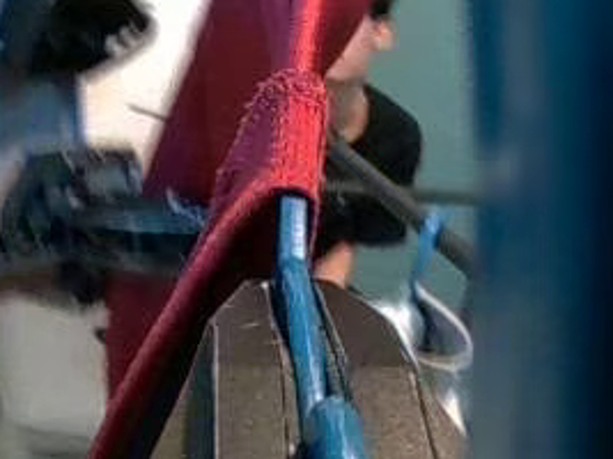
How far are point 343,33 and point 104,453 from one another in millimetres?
77

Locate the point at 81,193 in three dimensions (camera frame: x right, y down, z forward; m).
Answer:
(-0.077, -0.012, 0.313)

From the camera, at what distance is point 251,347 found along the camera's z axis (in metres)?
0.082

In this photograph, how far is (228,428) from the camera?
7.2 cm

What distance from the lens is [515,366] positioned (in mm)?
57

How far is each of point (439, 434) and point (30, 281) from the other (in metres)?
0.285

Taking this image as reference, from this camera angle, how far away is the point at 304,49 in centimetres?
13.2

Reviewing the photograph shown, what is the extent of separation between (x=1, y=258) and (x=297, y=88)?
0.801 ft

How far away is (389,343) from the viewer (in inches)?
3.43

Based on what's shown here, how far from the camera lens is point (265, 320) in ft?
0.282

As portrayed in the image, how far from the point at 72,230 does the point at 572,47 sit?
0.904 ft

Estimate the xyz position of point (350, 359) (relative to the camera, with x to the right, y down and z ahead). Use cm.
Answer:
(0.4, 1.1, 8.2)

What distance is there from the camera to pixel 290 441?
7.2 centimetres

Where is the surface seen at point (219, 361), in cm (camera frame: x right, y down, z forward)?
(-0.7, 1.1, 7.9)

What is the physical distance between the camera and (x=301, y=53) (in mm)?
131

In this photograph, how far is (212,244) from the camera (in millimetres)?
109
